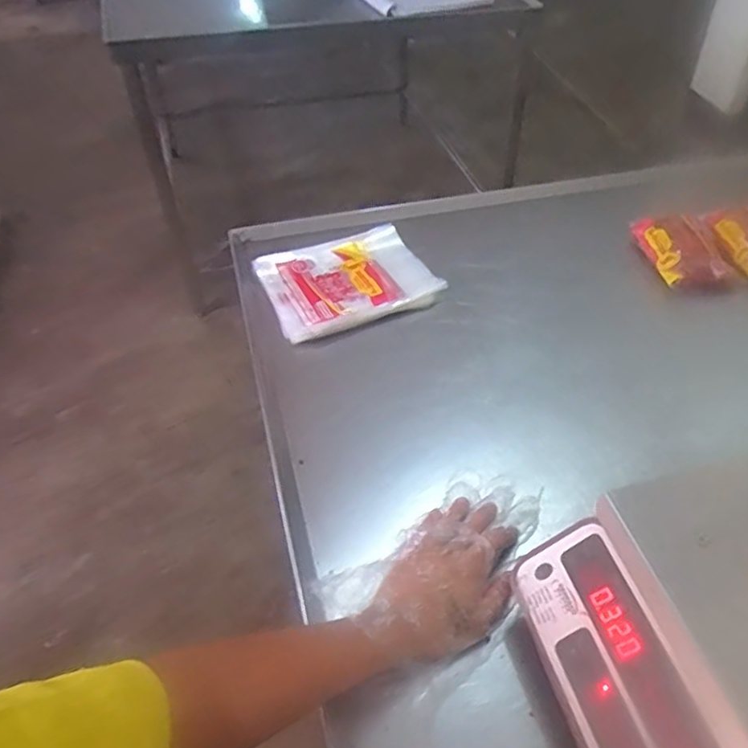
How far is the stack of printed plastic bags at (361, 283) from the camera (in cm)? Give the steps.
Endpoints: (279, 325), (445, 281)
Physical size ≈ 21.7 cm
Size in the image = √((445 - 279)² + (325 - 281)²) = 172 px
Focal length ≈ 630 px
Depth = focal length · physical size / size in the image = 630 · 21.7 / 172 = 79.5 cm
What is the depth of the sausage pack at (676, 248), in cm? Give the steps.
Endpoints: (631, 224), (734, 280)
Physical size ≈ 15.9 cm
Size in the image = √((734 - 631)² + (280 - 224)²) = 117 px
Depth = focal length · physical size / size in the image = 630 · 15.9 / 117 = 85.6 cm
